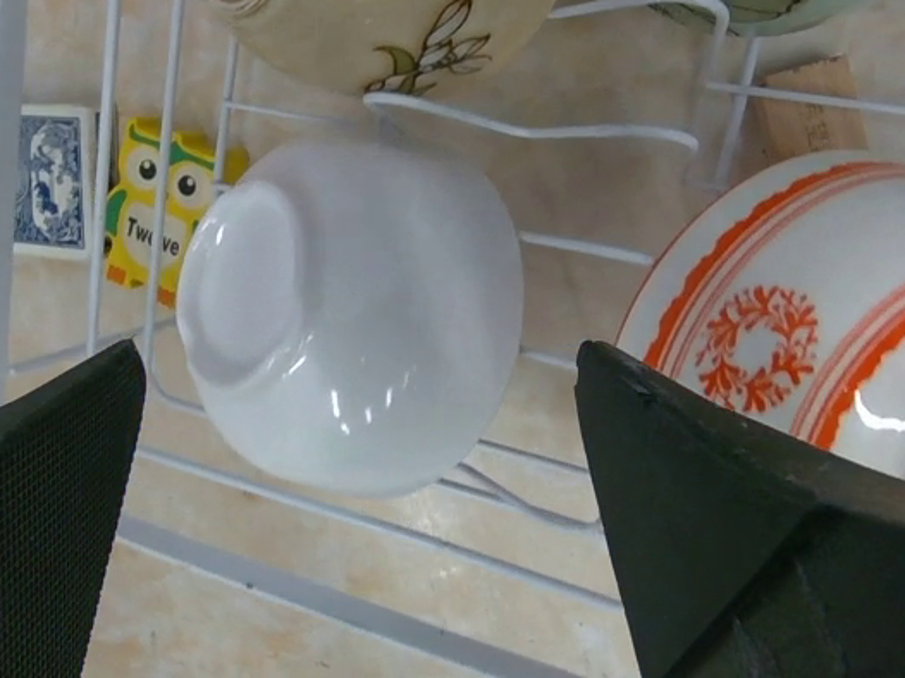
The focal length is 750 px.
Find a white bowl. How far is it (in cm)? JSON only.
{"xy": [350, 307], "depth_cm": 17.8}
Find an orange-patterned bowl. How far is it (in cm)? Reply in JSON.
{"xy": [850, 303], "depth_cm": 14.3}
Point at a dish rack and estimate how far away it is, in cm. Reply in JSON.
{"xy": [472, 484], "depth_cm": 29.1}
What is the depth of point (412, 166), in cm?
19.3
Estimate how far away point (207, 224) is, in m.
0.21
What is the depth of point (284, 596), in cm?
19.1
